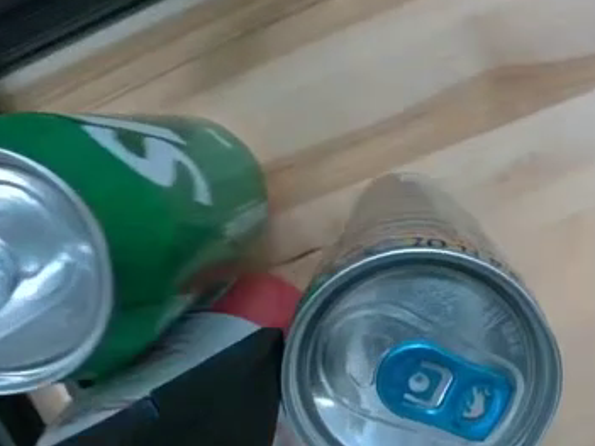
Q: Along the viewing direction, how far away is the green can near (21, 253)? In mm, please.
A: Approximately 120 millimeters
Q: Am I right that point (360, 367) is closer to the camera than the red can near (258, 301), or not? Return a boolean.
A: True
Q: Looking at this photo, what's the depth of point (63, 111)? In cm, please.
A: Approximately 24.1 centimeters
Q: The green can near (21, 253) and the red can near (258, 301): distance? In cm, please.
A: Approximately 9.1 centimeters
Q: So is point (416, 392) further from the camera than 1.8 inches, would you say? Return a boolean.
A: True
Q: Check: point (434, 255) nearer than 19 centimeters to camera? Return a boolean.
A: True
